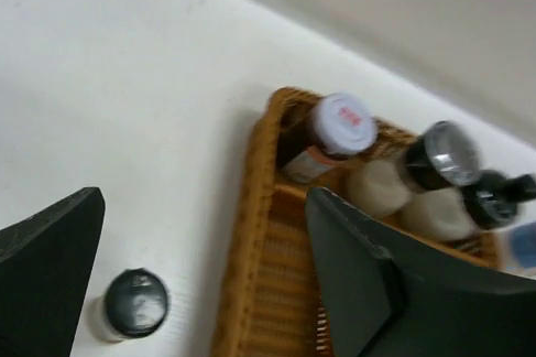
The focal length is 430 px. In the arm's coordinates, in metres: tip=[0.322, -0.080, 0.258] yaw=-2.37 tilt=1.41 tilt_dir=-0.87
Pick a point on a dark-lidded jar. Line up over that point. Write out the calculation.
Dark-lidded jar: at (134, 302)
Going straight down, the gripper lands at: (119, 282)
Error right in the picture ≈ 0.011 m
Error up in the picture ≈ -0.012 m
Picture right, in the arm's axes = (cos(yaw), sin(yaw)) = (cos(-2.37), sin(-2.37)) = (-0.717, -0.697)
Picture up, in the arm's axes = (-sin(yaw), cos(yaw)) = (0.697, -0.717)
Move = error right × picture right + error up × picture up = 0.011 × (-0.717, -0.697) + (-0.012) × (0.697, -0.717) = (-0.016, 0.001) m
Target = tip + move = (0.322, -0.080) + (-0.016, 0.001) = (0.306, -0.079) m
Length of the move = √((-0.016)² + 0.001²) = 0.016 m
Lined up before moving (within 0.02 m)? 0.016 < 0.02, so yes
